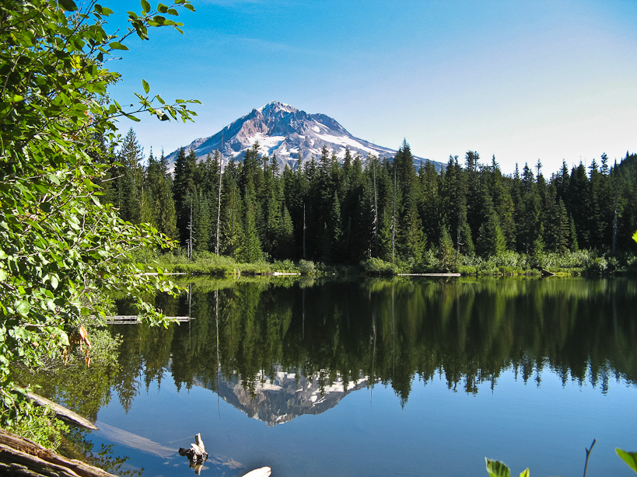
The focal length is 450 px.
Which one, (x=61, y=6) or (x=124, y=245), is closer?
(x=61, y=6)

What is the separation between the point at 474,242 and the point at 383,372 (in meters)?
58.4

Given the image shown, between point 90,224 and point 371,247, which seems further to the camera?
point 371,247

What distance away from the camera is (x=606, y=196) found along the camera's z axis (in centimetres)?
6888

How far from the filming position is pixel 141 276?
4.49 metres

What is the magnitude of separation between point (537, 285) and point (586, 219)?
35.7 m

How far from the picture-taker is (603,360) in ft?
53.7

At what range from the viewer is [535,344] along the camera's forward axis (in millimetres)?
18859

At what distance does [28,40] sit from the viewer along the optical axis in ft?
9.45

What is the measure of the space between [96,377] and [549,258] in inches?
2432

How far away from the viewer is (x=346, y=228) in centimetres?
7000

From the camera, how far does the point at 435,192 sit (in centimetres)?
7188

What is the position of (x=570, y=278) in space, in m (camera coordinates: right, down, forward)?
(29.82, 4.74, 52.84)

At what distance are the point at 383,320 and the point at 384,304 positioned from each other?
5.83 m

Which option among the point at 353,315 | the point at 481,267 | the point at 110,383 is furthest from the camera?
the point at 481,267

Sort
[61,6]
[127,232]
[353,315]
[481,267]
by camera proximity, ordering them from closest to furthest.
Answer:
[61,6] < [127,232] < [353,315] < [481,267]

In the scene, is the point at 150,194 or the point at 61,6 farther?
the point at 150,194

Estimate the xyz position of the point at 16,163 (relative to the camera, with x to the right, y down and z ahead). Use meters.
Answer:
(-2.14, -0.53, 3.16)

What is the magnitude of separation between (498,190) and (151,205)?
5305 centimetres

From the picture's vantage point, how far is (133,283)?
4.42m

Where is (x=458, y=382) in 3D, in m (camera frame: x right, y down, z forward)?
(4.46, 4.60, 14.23)

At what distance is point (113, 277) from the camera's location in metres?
4.35

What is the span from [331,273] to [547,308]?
35573mm
